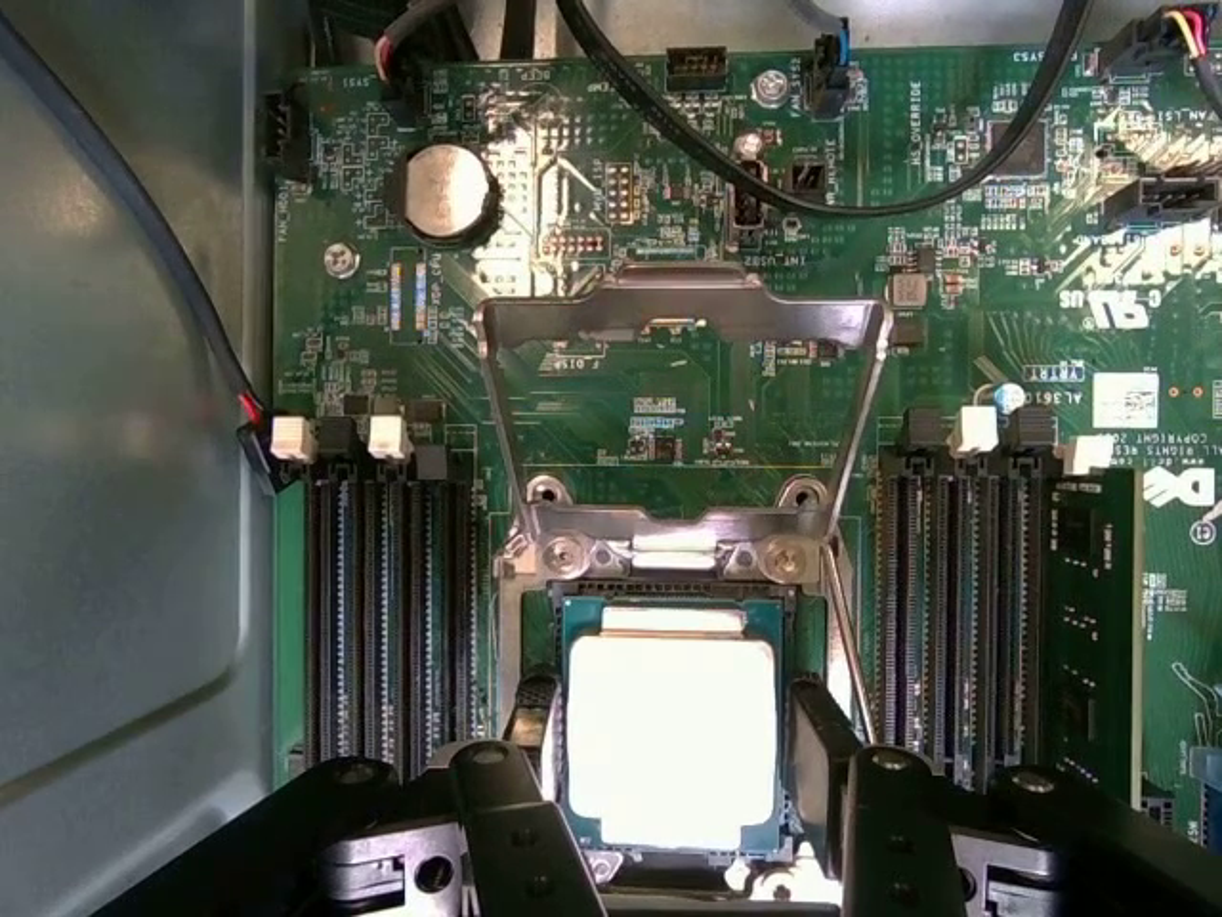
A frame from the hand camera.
est. distance the green memory stick at (x=1091, y=629) to the green motherboard at (x=571, y=228) - 13.1 cm
the coin battery at (x=447, y=193) - width - 2.1 cm
the green memory stick at (x=1091, y=629) vs the green motherboard at (x=571, y=228) nearer - the green memory stick
